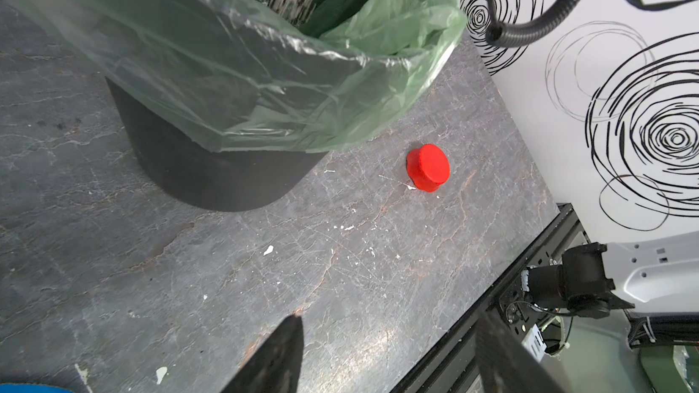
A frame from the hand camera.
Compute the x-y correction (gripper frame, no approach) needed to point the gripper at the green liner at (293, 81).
3.7 centimetres left; 6.4 centimetres up
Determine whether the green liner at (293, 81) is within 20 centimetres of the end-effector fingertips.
Yes
